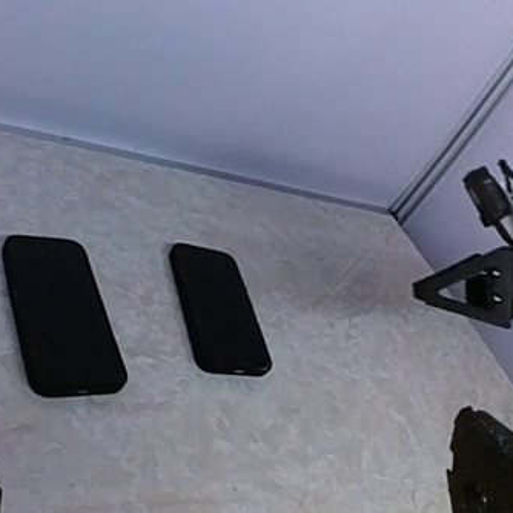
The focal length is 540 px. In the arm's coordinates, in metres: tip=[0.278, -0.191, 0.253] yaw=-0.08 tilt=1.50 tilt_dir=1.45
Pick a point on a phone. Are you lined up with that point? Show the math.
Phone: pixel (68, 346)
Where the gripper would land if lowered straight down: below the image
Error right in the image: about 0.005 m
Error up in the image: about 0.211 m
Image right, in the arm's axes = (cos(yaw), sin(yaw)) = (cos(-0.08), sin(-0.08)) = (0.997, -0.080)
Image up, in the arm's axes = (-sin(yaw), cos(yaw)) = (0.080, 0.997)
Move = error right * image right + error up * image up = 0.005 * (0.997, -0.080) + 0.211 * (0.080, 0.997) = (0.022, 0.210) m
Target = tip + move = (0.278, -0.191) + (0.022, 0.210) = (0.300, 0.019) m
Distance to move = sqrt(0.022^2 + 0.210^2) = 0.211 m
Lined up (within 0.02 m)? 0.211 >= 0.02, so no
